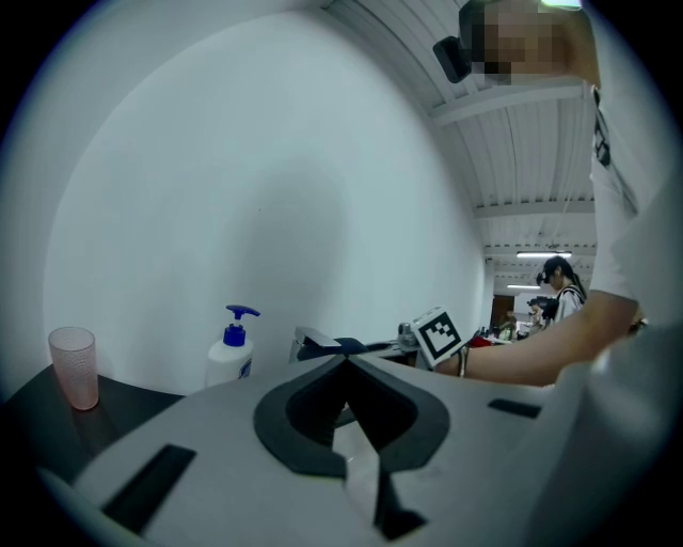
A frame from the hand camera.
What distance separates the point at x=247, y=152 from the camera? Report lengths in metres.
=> 0.258 metres
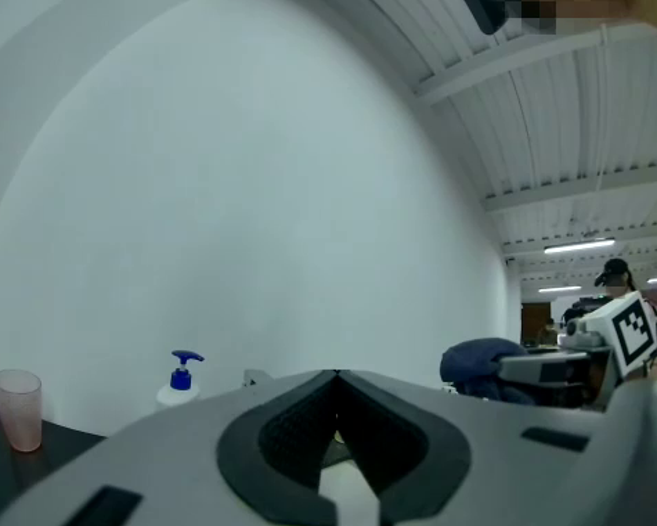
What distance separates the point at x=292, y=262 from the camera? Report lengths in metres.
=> 0.502 metres
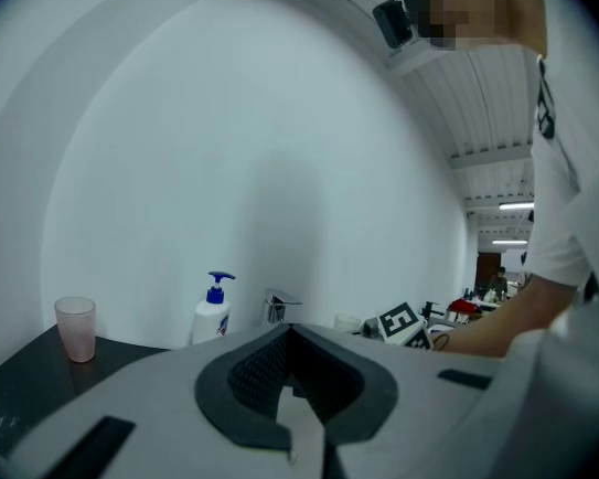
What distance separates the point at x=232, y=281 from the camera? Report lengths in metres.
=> 0.365 metres
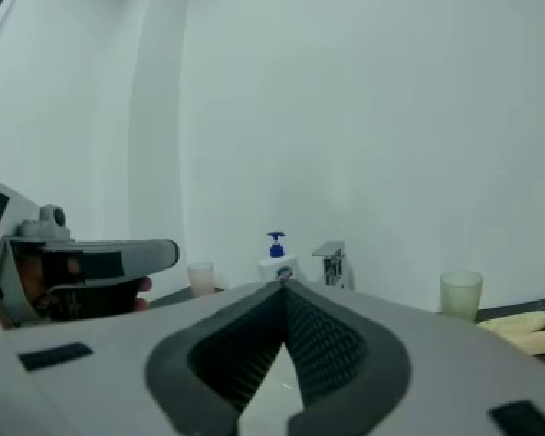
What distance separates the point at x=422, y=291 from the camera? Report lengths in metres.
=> 0.432 metres
